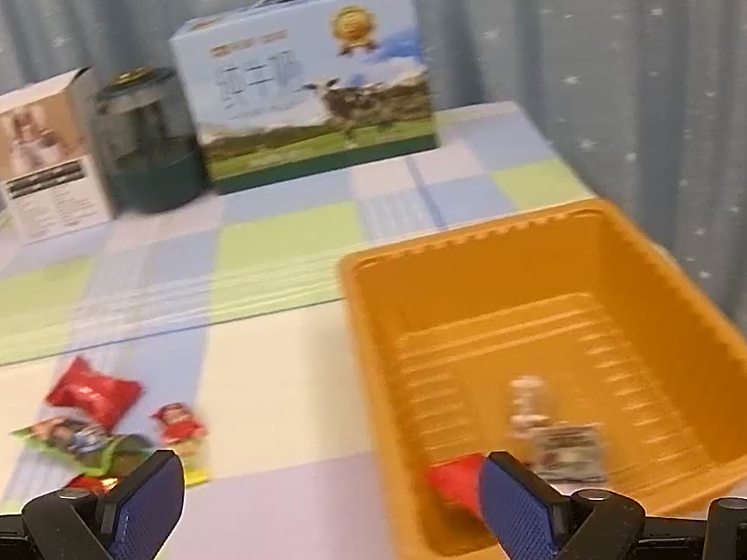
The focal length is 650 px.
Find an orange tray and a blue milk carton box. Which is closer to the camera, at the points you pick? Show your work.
Orange tray: at (559, 294), depth ~ 47.5 cm
Blue milk carton box: at (306, 85), depth ~ 69.7 cm
Compare the depths: 47.5 < 69.7
Answer: orange tray
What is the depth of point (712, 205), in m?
1.088
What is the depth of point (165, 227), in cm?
72.4
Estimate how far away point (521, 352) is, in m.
0.440
